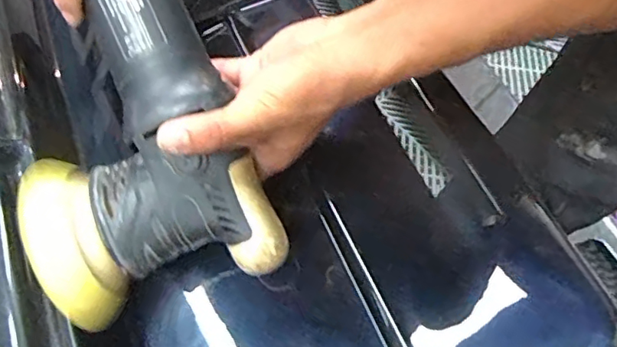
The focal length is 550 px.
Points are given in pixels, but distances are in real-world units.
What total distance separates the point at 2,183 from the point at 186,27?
0.17 m

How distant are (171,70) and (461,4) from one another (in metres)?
0.17

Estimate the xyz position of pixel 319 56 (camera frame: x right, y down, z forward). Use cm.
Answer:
(0.5, -6.8, 31.5)

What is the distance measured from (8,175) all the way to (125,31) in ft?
0.47

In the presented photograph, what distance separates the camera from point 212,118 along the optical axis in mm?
306

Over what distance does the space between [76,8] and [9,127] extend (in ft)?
0.43

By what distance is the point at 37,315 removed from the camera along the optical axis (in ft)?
1.08

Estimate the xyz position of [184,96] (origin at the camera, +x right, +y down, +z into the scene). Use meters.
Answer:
(-0.079, -0.048, 0.331)

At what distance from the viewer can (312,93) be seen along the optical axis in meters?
0.31

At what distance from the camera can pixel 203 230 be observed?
330 mm

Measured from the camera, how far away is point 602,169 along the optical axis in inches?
20.63

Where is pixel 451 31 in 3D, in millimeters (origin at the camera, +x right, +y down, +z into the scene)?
(74, -77, 303)

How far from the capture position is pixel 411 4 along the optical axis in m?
0.31

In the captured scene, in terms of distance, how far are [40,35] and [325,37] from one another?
1.016 feet

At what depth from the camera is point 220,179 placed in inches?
12.78

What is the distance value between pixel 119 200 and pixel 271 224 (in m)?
0.09

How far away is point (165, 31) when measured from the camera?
0.32 metres

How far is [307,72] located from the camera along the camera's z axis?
1.024 feet
